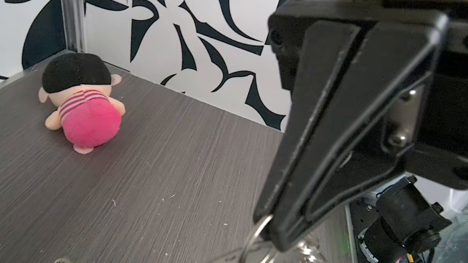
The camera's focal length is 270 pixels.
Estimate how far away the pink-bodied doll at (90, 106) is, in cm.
48.0
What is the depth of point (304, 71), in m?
0.10
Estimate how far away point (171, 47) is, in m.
0.69
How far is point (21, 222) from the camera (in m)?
0.36
